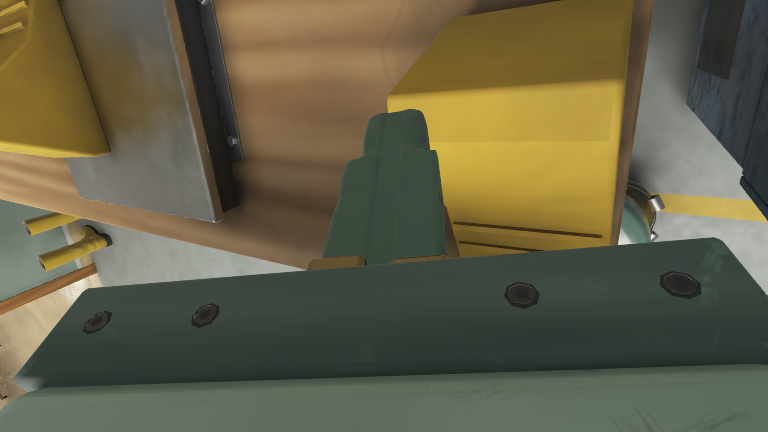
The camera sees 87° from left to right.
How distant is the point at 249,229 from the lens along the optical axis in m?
0.496

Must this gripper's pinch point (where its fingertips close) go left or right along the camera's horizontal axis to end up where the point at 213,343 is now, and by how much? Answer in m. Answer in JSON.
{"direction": "left", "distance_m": 0.032}

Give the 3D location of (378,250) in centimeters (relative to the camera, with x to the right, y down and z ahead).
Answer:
(-0.1, 0.8, 9.1)

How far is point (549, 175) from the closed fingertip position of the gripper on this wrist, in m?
0.103

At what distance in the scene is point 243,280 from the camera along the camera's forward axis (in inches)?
2.85

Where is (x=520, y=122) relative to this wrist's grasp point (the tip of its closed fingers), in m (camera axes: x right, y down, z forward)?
(0.056, -0.013, 0.036)

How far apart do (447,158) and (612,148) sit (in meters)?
0.079

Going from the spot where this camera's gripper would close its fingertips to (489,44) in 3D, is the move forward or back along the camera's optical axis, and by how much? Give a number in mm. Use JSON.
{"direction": "forward", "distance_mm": 76}

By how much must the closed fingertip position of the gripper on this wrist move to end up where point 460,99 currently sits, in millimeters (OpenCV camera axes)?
(31, -26, 45)

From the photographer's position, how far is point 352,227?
97 mm

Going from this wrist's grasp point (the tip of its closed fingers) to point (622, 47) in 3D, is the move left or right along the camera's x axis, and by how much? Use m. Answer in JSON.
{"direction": "right", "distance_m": 0.100}

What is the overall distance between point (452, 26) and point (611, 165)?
0.458 feet

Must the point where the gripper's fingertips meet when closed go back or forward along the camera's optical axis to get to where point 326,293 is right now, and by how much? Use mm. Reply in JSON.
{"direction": "back", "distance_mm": 83}

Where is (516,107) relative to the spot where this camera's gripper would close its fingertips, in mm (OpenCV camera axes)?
(54, -20, 34)

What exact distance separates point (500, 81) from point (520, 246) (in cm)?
14.9

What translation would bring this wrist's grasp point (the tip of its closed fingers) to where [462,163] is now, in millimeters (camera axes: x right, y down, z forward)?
(37, 1, 75)

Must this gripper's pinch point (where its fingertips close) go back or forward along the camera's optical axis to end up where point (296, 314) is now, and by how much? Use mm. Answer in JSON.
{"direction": "back", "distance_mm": 86}

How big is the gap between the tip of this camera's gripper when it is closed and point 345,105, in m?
0.233

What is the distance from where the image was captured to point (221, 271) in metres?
2.116

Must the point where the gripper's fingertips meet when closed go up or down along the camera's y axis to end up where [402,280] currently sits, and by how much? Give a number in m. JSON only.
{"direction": "down", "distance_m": 0.040}
